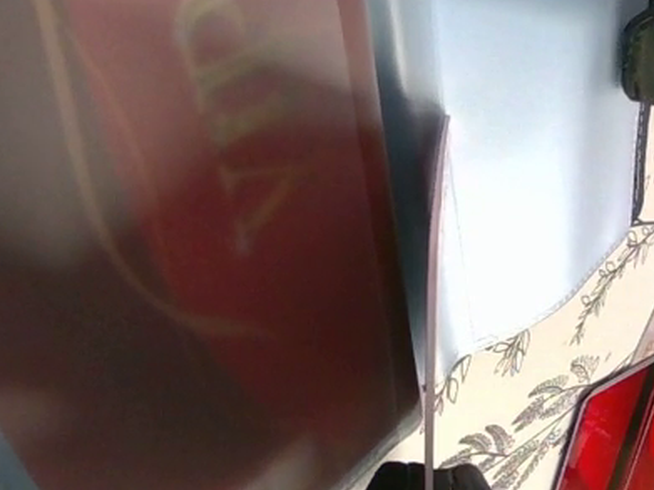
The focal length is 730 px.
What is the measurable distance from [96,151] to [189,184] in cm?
1.1

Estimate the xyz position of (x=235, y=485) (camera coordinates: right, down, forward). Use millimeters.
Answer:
(-12, 32, 98)

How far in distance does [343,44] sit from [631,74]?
68mm

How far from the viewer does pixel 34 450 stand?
7.6cm

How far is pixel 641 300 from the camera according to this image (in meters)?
0.20

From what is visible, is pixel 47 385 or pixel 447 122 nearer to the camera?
pixel 47 385

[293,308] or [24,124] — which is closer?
[24,124]

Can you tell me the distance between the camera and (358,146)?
0.299 ft

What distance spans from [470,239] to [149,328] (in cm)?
6.1

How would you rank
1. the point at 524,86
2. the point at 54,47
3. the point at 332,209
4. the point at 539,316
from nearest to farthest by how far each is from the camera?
the point at 54,47, the point at 332,209, the point at 524,86, the point at 539,316

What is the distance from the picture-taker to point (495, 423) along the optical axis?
0.17 meters

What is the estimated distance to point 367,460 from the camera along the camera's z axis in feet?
0.39

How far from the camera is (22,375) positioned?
7.2 centimetres

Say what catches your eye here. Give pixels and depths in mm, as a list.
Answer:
- loose cards (643, 444): 242 mm
- red card (124, 226): 73 mm

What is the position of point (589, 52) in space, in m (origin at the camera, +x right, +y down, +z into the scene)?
(0.047, -0.035, 0.125)

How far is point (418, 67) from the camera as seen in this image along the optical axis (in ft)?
0.32

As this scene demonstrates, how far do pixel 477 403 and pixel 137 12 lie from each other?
0.12 meters

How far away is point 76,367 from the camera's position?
76mm
